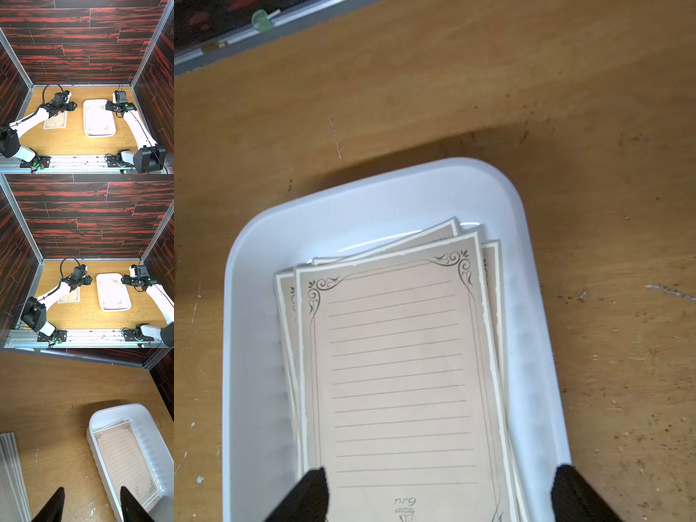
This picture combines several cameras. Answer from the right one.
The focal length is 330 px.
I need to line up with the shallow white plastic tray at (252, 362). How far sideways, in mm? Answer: Lining my fingers up with the shallow white plastic tray at (252, 362) takes a sideways move of 153 mm to the left.
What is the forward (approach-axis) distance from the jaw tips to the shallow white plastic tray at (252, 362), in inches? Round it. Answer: The remaining forward travel before the fingers are even with the shallow white plastic tray at (252, 362) is 6 in.
